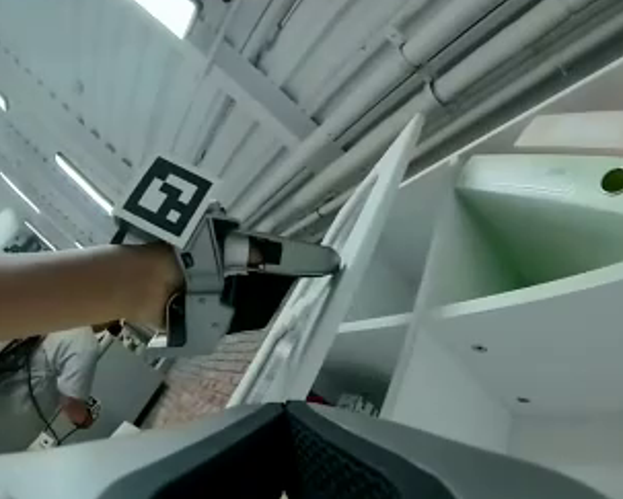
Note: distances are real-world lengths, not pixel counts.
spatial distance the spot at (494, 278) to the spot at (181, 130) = 237.5 cm
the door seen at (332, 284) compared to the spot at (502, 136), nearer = the door seen at (332, 284)
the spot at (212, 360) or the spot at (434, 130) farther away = the spot at (212, 360)
